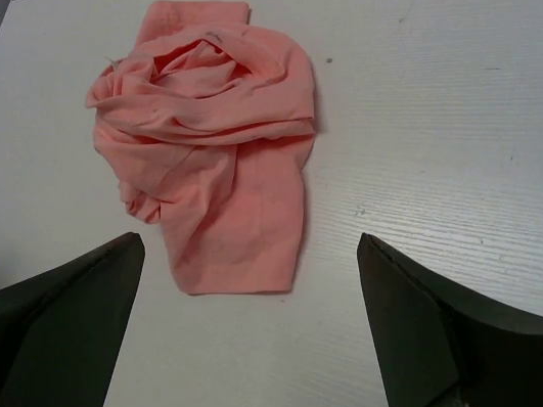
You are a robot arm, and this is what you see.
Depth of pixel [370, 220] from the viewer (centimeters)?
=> About 32.9 cm.
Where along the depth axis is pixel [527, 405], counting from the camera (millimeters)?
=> It's 59 mm away.
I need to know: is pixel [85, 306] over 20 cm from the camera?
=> nope
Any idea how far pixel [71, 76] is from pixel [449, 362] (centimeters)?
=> Just about 65.6 cm.
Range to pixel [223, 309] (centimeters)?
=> It's roughly 37.1 cm from the lens.
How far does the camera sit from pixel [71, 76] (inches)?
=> Roughly 23.4 in from the viewpoint.
